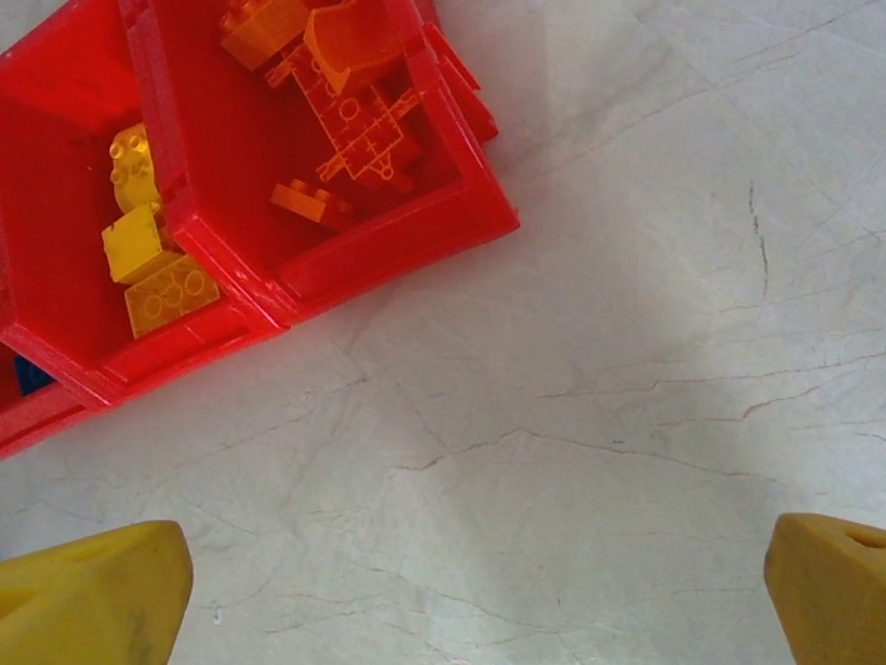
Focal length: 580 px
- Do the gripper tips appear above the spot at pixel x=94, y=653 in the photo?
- yes
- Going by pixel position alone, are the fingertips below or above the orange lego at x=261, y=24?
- below
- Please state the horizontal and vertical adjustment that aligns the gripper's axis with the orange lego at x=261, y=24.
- 9.8 cm left, then 8.2 cm up
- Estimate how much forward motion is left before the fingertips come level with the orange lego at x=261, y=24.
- 23.6 cm
